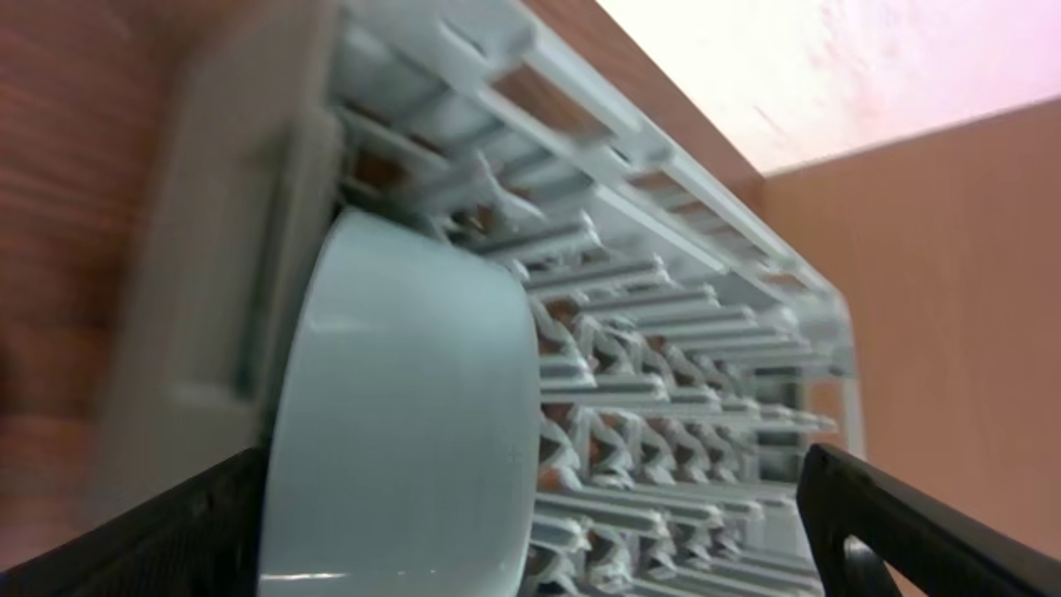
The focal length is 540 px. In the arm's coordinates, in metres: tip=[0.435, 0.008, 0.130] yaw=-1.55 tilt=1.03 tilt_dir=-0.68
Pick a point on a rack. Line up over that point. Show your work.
Rack: pixel (665, 315)
Spot straight below the gripper: (238, 470)
Error right in the picture: about 0.239 m
Error up in the picture: about 0.094 m
Picture right, in the arm's axes = (cos(yaw), sin(yaw)) = (cos(-1.55), sin(-1.55)) = (0.021, -1.000)
Picture up, in the arm's axes = (-sin(yaw), cos(yaw)) = (1.000, 0.021)
Move = error right * picture right + error up * picture up = 0.239 * (0.021, -1.000) + 0.094 * (1.000, 0.021) = (0.099, -0.237) m
Goal = tip + move = (0.435, 0.008) + (0.099, -0.237) = (0.534, -0.229) m
Distance to move = sqrt(0.099^2 + (-0.237)^2) = 0.257 m
Lined up already (within 0.02 m)? 0.257 >= 0.02, so no
